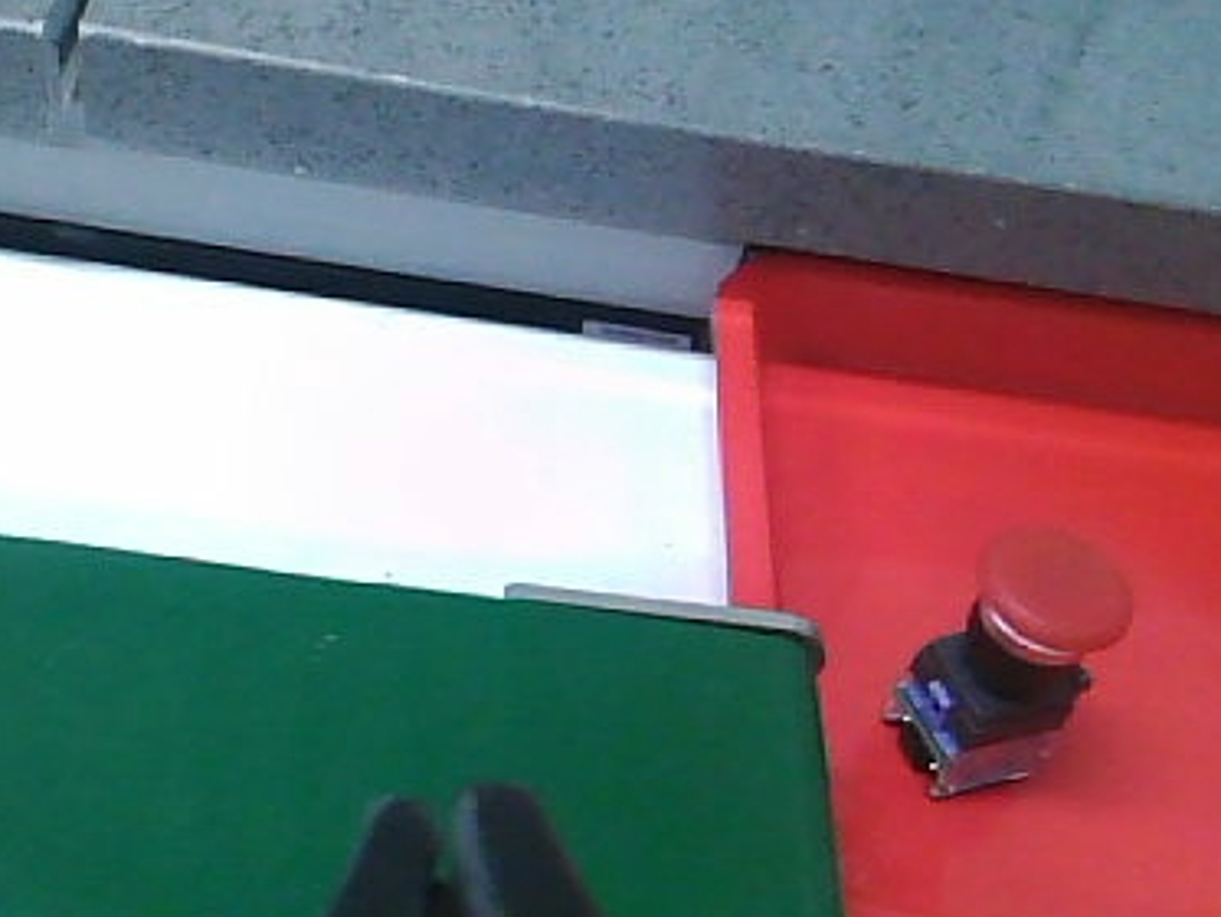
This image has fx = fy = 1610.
the red button seen at (1052, 600) measured width:
3.6 cm
